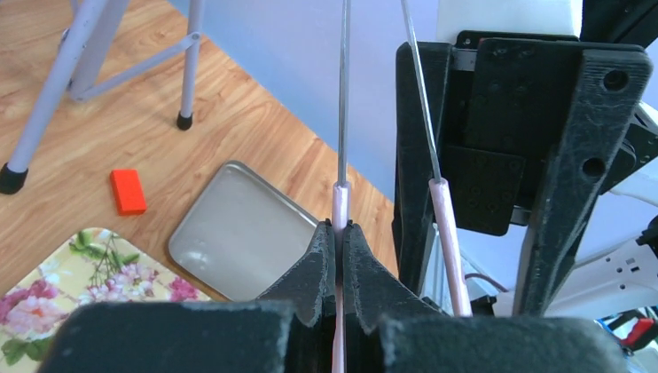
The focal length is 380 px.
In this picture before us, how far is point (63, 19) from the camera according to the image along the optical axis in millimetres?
492

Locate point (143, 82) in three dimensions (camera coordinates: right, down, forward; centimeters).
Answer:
(-24.8, -13.9, 51.9)

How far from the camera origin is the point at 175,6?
2.142ft

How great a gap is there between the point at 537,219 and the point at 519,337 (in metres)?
0.131

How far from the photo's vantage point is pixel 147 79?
1.733ft

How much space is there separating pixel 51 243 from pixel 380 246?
1.535ft

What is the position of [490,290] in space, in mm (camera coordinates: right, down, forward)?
(285, 183, 661)

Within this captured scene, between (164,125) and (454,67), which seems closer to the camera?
(454,67)

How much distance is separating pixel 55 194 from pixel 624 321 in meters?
1.114

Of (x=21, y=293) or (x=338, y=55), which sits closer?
(x=21, y=293)

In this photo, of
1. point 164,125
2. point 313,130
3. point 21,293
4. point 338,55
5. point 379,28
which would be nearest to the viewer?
point 21,293

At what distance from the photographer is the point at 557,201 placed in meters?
0.143

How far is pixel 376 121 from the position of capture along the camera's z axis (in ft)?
2.401

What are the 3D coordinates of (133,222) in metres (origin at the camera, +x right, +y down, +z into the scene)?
(-0.205, 0.038, 0.410)

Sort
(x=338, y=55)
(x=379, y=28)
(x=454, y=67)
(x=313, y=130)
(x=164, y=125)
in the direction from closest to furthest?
(x=454, y=67), (x=164, y=125), (x=379, y=28), (x=338, y=55), (x=313, y=130)

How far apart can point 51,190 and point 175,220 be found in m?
0.119

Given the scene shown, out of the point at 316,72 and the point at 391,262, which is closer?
the point at 391,262

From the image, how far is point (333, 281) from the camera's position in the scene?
9.3 centimetres

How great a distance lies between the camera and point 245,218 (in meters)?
0.508

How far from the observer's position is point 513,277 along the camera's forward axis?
32.82 inches

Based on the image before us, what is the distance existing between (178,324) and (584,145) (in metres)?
0.155

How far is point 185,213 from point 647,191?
45.0cm

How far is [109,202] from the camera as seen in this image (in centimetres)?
40.5
